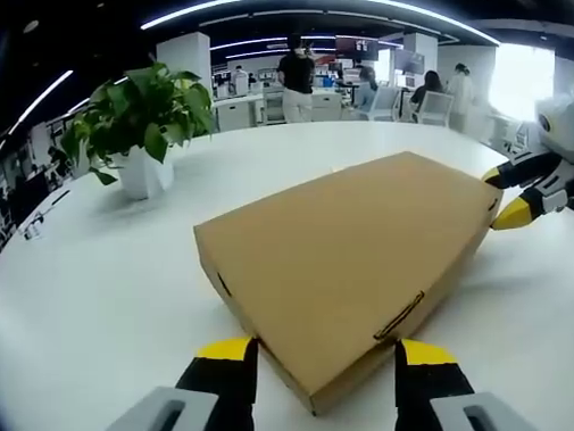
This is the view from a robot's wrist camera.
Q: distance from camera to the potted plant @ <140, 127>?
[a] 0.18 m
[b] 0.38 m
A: b
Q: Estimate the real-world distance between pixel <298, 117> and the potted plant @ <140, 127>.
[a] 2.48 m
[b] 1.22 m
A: a
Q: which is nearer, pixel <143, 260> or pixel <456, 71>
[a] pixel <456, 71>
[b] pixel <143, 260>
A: b
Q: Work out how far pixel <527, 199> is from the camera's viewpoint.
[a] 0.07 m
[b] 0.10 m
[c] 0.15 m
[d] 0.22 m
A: c
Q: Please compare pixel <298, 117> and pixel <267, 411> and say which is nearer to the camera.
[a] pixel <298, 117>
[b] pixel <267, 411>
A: b
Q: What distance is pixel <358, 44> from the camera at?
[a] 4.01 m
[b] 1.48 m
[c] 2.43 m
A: c
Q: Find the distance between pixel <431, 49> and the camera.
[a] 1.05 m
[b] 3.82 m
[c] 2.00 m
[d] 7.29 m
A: b
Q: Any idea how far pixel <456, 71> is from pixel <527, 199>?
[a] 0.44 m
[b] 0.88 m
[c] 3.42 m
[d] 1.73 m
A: c
